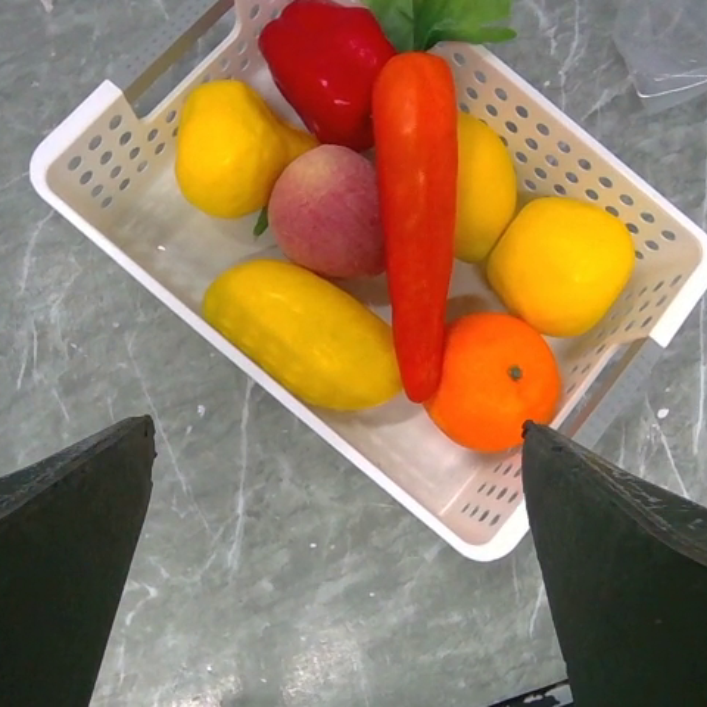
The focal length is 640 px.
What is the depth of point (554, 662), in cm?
37.6
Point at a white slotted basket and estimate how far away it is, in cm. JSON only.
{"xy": [100, 162], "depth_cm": 33.3}
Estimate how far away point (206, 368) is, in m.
0.378
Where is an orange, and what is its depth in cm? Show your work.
Location: (500, 386)
Edge pixels: (478, 451), (517, 318)
Size in the image = sqrt((517 - 478)^2 + (451 - 318)^2) = 139 px
Physical size ≈ 7.3 cm
Distance = focal length * physical size / size in the image = 640 * 7.3 / 139 = 33.6 cm
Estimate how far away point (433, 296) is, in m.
0.321
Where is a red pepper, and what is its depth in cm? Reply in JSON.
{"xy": [326, 50], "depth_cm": 33.6}
